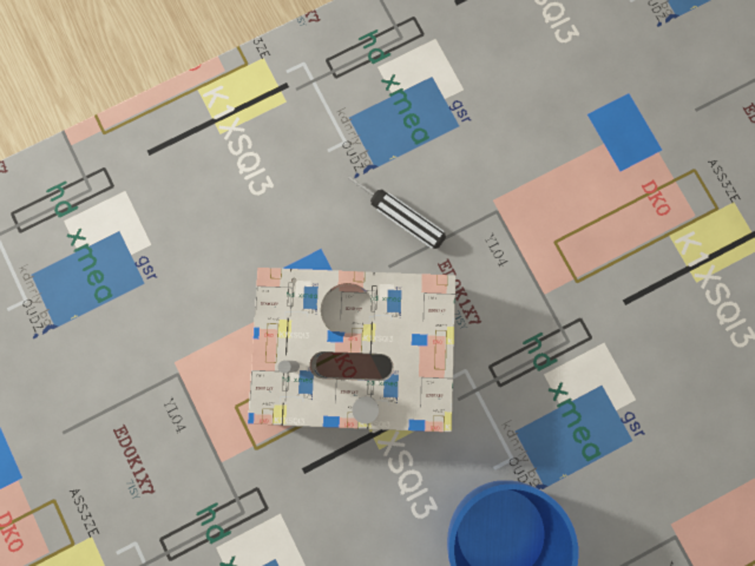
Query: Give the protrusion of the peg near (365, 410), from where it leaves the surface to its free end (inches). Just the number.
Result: 0.6
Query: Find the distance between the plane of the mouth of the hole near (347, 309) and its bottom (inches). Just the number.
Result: 0.7
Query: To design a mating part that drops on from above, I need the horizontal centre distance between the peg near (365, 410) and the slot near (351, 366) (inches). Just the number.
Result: 1.5
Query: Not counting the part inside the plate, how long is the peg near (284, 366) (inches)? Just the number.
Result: 2.2
